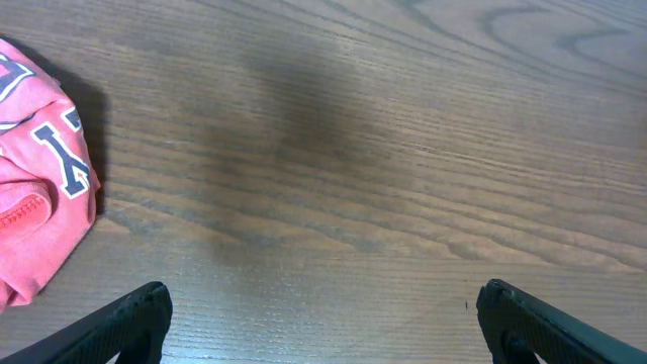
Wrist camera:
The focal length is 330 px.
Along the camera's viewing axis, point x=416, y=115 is 0.30 metres out.
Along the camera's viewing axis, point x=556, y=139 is 0.33 metres out.
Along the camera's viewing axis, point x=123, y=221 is 0.22 metres out.
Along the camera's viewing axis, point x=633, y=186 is 0.34 metres out.
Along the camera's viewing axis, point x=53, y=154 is 0.19 metres out.
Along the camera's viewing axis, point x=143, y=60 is 0.25 metres out.
